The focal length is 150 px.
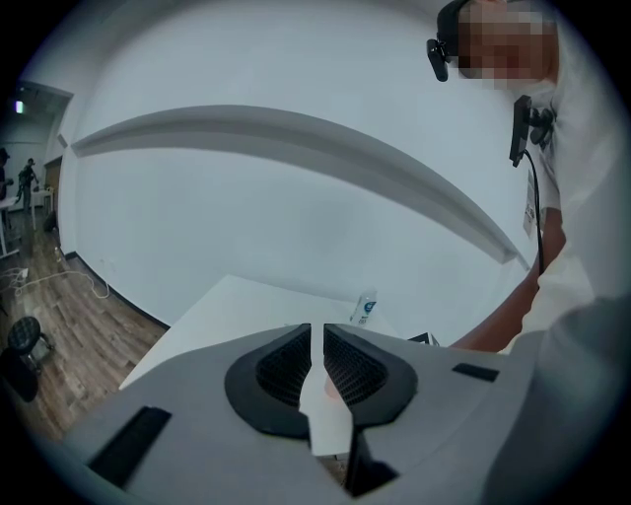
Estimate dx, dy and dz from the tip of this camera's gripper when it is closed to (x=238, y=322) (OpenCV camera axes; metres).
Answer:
(-0.258, 0.166, 0.306)

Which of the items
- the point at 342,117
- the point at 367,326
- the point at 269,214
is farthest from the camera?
the point at 269,214

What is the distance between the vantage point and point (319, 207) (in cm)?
64.5

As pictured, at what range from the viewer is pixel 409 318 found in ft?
2.71

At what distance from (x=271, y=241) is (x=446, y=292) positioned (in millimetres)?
1139

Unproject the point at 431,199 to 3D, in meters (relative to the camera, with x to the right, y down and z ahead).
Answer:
(0.609, -0.285, 0.648)

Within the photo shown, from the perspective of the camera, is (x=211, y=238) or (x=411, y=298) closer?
(x=211, y=238)

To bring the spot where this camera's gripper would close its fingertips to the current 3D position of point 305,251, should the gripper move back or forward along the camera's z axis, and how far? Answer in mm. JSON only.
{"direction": "forward", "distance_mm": 580}

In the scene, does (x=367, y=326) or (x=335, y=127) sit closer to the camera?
(x=335, y=127)

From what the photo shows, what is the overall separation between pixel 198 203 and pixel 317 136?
65.4 centimetres

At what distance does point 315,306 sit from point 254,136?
0.83m

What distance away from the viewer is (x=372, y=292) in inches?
21.32

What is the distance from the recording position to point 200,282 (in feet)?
2.34

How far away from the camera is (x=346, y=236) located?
2.235ft

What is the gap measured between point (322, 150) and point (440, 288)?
1.05m

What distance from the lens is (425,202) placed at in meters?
0.65

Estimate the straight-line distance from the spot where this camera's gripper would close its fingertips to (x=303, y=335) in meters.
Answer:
0.02

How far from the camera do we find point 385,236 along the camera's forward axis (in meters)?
0.69

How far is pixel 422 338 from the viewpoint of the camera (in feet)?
0.72

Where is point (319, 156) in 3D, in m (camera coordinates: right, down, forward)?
(0.015, -0.430, 0.588)

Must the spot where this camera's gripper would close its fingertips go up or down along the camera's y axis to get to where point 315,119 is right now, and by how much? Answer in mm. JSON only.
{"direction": "up", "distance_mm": 538}

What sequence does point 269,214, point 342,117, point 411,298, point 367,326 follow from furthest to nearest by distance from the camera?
point 411,298 > point 269,214 > point 367,326 > point 342,117

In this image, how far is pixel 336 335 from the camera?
90 millimetres

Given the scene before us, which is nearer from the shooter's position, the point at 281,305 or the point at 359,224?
the point at 281,305

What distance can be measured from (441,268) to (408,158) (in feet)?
2.22

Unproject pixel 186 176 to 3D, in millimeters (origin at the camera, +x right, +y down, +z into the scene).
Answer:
(-669, -399, 569)

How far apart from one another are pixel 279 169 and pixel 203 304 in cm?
61.7
